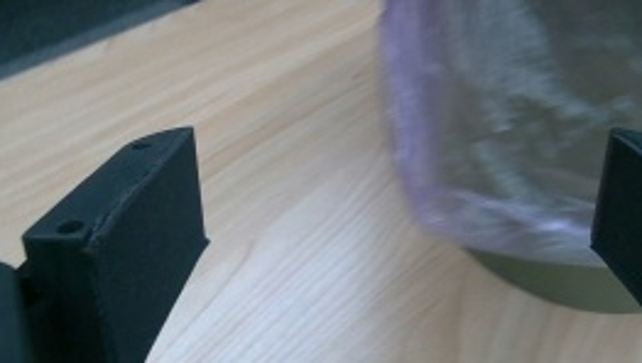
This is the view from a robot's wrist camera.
Prompt: Give me the range from the camera to point (474, 351). Measure in millimeters. Digits only.
Response: 241

Prompt: How far apart, point to point, are point (305, 11) and point (113, 180), in millimeters? Digits only.
Response: 417

Prompt: What distance is point (273, 18) from the camera at, in millimeters? Digits only.
Response: 462

Prompt: Along the viewing direction, how far away is point (626, 332), in millimeters? Digits only.
Response: 245

Prompt: How far do you reckon point (273, 18) is from point (268, 170), in millimeters? Digits only.
Response: 192

Prompt: What distance separates point (268, 170) from the camera, in millimeters? Digits only.
Response: 327

Prompt: Report the depth value at point (113, 180). Measure in millimeters. Digits only.
Response: 84

